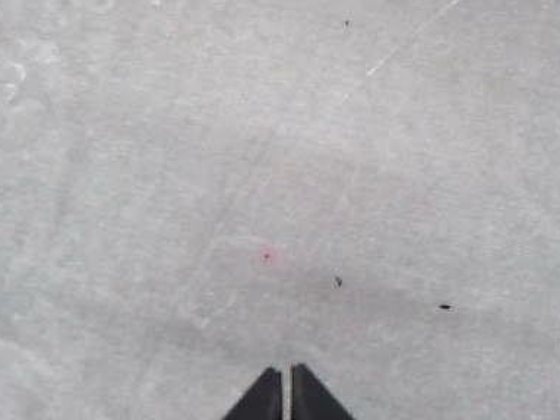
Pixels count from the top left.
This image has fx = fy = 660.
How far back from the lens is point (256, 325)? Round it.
31 cm
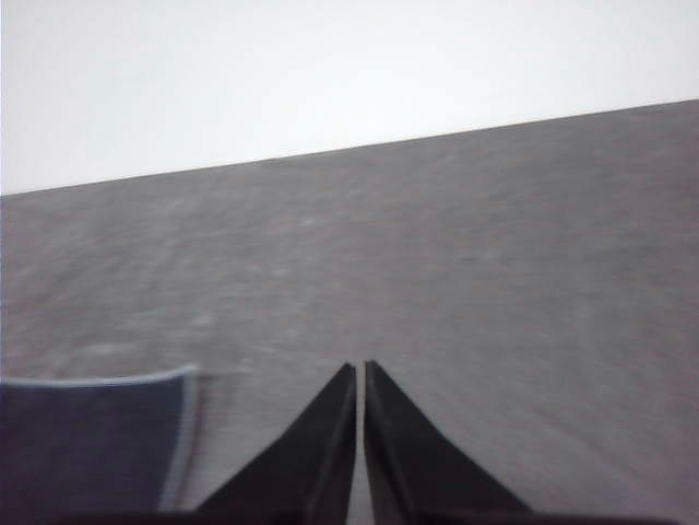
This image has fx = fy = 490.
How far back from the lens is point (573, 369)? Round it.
35 cm
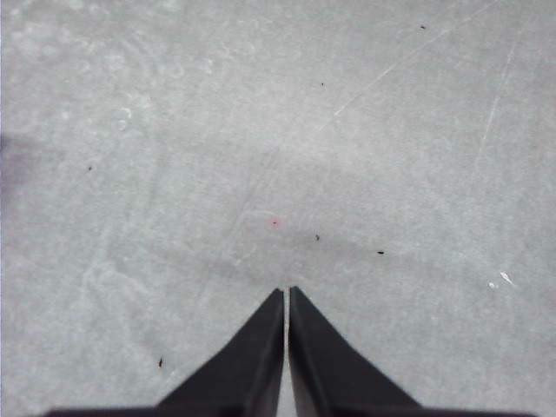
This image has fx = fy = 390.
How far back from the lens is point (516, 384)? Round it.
30 cm
